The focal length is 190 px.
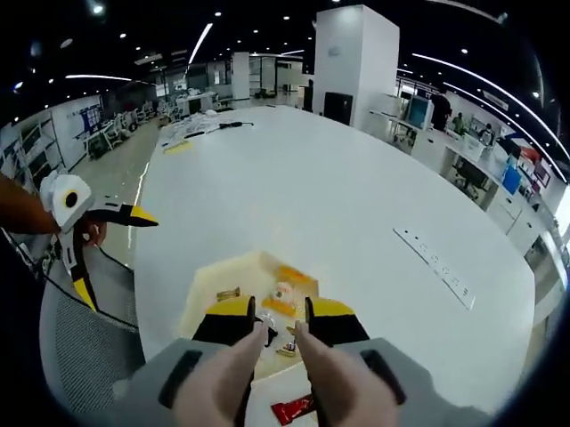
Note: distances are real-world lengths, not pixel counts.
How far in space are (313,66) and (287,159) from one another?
3.104 metres

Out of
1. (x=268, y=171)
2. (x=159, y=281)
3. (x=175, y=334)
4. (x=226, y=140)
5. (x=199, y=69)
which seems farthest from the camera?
(x=199, y=69)

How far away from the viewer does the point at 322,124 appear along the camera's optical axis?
1059 mm

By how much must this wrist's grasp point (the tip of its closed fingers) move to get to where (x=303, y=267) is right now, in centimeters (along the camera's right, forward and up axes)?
(2.5, 19.8, -3.9)

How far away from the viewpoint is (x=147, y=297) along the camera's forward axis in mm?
252

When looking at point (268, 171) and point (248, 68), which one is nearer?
point (268, 171)

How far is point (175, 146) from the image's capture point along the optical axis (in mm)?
795

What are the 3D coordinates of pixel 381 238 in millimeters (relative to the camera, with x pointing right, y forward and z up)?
(221, 377, -54)

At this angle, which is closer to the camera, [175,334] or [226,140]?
[175,334]

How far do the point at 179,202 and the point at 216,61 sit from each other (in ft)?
22.507

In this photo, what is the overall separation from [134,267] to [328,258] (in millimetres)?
402

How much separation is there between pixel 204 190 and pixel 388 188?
56.9 centimetres

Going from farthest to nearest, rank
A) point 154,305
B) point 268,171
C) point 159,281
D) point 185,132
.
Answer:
point 185,132, point 268,171, point 159,281, point 154,305

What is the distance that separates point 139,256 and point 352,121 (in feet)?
9.486

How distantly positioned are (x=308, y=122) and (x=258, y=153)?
0.599m

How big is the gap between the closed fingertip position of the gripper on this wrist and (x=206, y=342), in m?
0.082

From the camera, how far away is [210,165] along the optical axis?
0.611m

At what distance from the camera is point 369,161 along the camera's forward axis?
2.226ft

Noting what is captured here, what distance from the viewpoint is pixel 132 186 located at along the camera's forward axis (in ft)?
6.642

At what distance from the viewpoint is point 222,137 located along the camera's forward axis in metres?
0.851

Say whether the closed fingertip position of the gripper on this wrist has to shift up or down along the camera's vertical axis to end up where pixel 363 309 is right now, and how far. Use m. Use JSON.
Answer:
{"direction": "down", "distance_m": 0.100}

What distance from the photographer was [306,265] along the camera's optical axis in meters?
0.328

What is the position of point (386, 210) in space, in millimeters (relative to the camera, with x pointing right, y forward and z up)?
(278, 452, 12)

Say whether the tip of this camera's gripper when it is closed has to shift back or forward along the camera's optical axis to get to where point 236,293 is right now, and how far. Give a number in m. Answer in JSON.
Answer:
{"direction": "forward", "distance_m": 0.145}

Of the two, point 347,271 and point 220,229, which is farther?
point 220,229

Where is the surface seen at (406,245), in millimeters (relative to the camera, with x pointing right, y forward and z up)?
(285, 361, -70)

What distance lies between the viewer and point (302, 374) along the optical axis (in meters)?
0.187
